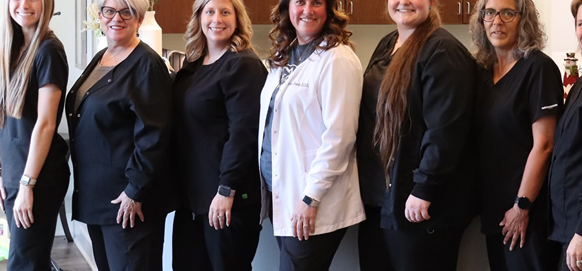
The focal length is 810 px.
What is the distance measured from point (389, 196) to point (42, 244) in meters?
1.23

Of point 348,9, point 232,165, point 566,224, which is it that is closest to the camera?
point 566,224

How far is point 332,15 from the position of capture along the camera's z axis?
8.27ft

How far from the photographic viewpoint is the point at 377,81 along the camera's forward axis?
2474mm

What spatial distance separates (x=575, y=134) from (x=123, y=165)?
1.45 m

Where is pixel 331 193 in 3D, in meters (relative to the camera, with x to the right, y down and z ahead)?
(0.12, 0.17, 2.45)

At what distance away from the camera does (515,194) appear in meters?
2.38

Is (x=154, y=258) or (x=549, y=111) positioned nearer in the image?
(x=549, y=111)

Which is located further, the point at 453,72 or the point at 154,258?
the point at 154,258

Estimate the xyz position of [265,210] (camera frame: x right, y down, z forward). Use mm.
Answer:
(-82, 242, 2637)

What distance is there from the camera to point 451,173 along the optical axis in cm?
236

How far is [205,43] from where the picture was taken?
9.28 ft

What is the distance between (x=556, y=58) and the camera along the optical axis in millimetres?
3688

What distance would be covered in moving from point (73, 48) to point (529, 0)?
3922 mm

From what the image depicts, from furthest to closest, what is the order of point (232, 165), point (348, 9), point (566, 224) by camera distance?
point (348, 9)
point (232, 165)
point (566, 224)

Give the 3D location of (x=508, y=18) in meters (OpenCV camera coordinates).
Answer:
(0.65, -0.35, 2.38)

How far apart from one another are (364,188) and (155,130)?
27.8 inches

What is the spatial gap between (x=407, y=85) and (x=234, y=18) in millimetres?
711

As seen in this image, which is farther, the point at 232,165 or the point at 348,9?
the point at 348,9

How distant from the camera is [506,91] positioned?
7.78 feet

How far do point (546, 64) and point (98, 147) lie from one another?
4.79 feet

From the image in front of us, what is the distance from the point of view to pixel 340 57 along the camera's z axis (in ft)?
7.96

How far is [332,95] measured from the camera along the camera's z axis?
2.40m
